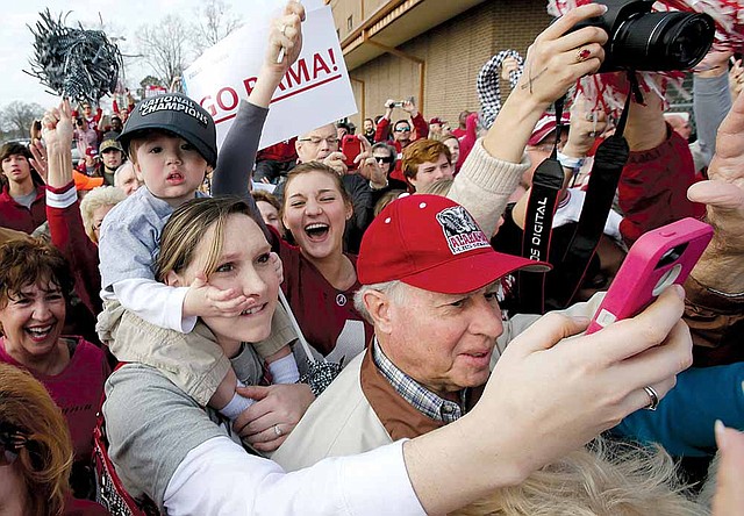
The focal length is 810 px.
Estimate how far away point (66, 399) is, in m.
1.345
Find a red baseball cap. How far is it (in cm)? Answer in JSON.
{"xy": [431, 249], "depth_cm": 96.0}
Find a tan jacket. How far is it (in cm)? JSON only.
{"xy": [357, 415], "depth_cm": 91.9}
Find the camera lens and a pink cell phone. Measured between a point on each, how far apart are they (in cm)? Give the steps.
Camera lens: at (663, 41), depth ~ 87.9 cm
Pink cell phone: at (652, 269), depth ~ 61.6 cm
Gap across the image ~ 26.4 cm
Depth gap = 87.9 - 61.6 = 26.3 cm
Total distance = sqrt(gap across the image**2 + depth gap**2) = sqrt(26.4**2 + 26.3**2) = 37.3 cm
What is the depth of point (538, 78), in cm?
92.9
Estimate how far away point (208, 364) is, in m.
0.984
